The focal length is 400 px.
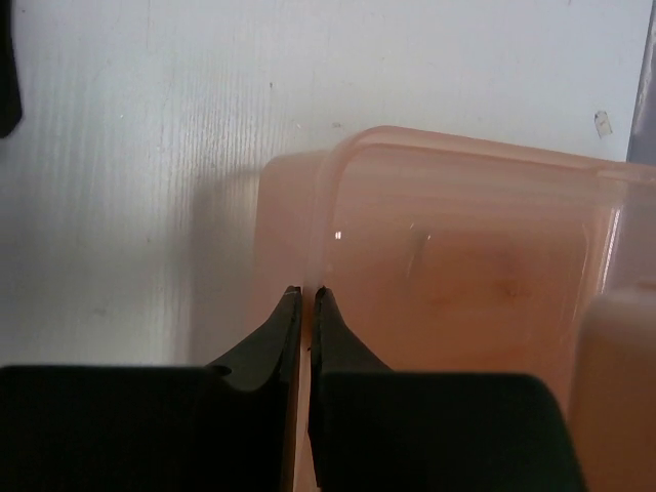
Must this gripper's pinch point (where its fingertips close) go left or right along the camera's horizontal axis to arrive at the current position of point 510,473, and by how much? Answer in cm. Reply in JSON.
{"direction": "right", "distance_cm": 2.0}

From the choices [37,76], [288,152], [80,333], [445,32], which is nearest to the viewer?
[37,76]

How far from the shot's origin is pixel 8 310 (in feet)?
0.698

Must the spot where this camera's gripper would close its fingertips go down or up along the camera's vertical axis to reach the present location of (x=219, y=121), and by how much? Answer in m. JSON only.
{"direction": "up", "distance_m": 0.097}

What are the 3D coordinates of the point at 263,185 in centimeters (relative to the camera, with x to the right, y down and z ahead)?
(-4.2, -4.4, 26.2)

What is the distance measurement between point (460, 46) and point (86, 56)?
0.264 m

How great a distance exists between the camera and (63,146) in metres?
0.213

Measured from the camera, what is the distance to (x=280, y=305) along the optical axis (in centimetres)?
12.2

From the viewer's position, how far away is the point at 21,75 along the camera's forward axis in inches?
7.94

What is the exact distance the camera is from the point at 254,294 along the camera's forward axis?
0.269 m

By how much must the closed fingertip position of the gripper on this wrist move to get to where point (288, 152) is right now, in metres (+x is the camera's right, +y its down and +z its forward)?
(-0.020, -0.083, 0.118)

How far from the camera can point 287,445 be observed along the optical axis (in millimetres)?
70

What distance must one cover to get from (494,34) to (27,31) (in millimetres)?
325

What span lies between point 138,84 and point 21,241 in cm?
10.6

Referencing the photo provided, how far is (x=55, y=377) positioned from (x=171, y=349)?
0.775 ft

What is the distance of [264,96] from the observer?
0.256 metres

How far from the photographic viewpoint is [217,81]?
243 millimetres

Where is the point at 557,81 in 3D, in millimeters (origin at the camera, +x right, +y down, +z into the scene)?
(213, -159, 370)

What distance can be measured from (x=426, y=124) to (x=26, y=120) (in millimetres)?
259

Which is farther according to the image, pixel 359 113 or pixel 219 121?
pixel 359 113

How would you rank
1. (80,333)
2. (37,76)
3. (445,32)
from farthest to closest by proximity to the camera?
1. (445,32)
2. (80,333)
3. (37,76)

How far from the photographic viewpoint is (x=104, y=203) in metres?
0.225

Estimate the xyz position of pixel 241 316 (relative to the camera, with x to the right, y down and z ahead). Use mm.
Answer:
(-58, 43, 268)

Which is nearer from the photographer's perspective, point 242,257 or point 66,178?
point 66,178

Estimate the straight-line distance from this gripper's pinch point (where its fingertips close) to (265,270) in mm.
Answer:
122

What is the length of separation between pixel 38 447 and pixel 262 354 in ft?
0.184
